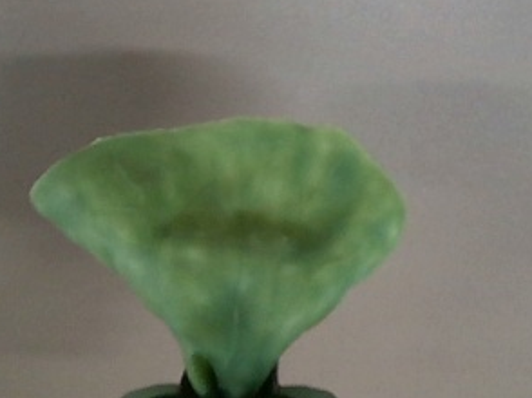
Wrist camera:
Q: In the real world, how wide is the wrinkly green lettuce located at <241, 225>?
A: Approximately 5.6 cm
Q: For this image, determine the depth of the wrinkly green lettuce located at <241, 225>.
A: Approximately 15.1 cm
